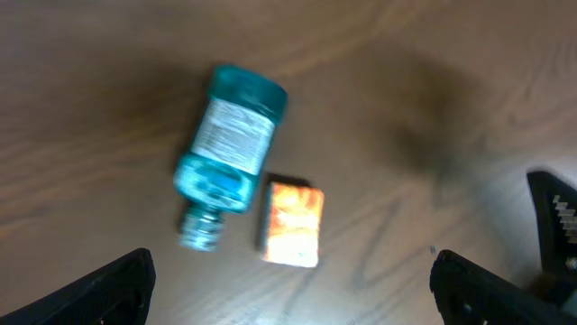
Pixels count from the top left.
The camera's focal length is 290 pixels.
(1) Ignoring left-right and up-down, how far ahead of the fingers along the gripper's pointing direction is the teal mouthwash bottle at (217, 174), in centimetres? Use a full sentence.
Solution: The forward distance from the fingertips along the tool axis to the teal mouthwash bottle at (217, 174) is 15.3cm.
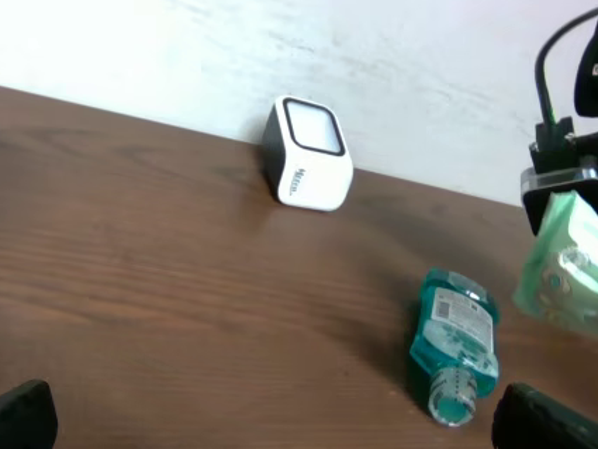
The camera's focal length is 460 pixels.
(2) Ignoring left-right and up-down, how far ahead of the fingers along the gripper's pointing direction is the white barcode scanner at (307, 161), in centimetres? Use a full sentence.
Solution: The forward distance from the fingertips along the tool axis to the white barcode scanner at (307, 161) is 40.9cm.
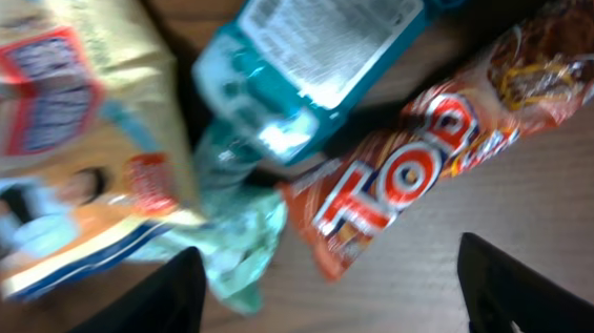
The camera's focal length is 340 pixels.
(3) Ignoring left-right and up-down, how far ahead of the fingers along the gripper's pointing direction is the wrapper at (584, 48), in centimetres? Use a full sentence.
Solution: The forward distance from the fingertips along the tool axis to the wrapper at (584, 48) is 5.5cm.
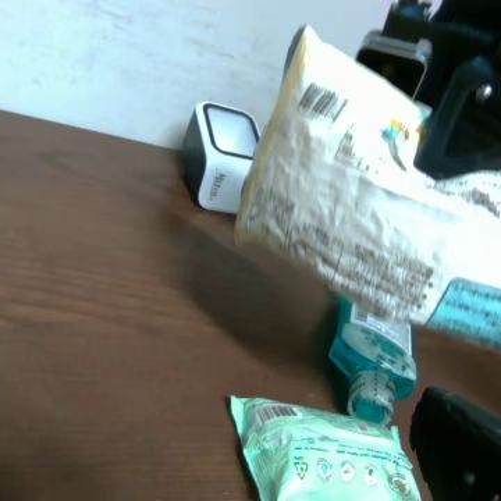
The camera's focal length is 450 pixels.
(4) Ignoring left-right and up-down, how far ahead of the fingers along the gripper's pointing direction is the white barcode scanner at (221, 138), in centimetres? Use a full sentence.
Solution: The forward distance from the fingertips along the tool axis to the white barcode scanner at (221, 138) is 44.2cm.
